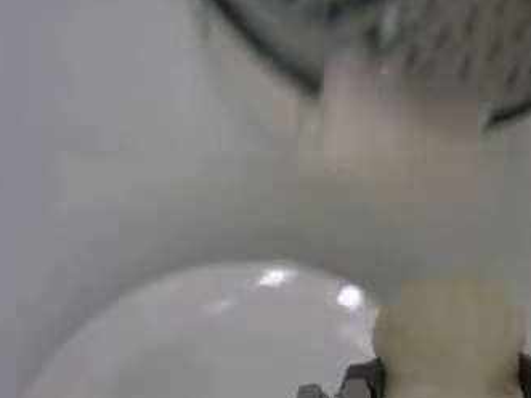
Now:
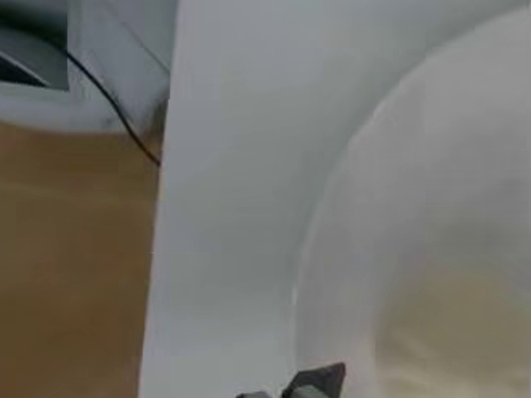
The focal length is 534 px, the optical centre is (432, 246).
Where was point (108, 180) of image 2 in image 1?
out of view
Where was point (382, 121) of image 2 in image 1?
[48, 381]
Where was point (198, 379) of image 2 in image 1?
out of view
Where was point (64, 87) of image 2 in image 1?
out of view
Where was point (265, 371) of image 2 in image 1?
out of view
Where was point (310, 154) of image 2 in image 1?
out of view
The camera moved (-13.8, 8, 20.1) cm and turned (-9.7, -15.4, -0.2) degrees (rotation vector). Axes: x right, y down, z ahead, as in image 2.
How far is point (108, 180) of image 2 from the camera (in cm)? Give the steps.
Same point in image 1: out of view, so can't triangulate
Estimated depth ≈ 89.7 cm
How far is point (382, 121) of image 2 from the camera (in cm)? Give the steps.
Same point in image 1: (48, 381)
Lens distortion: small
Without the rotation = (48, 381) rotated by (9.7, 15.4, 0.2) degrees = (240, 275)
Shift in y = 275 - 121 = 154 px
Pixels from centre = 275 - 246 = 29 px
Depth = (focal length * move down - pixels from centre * move ahead) / shift = (534 * 8 - 29 * 20.1) / 154 = (4272 - 582.9) / 154 = 3689.1 / 154 = 24.0 cm
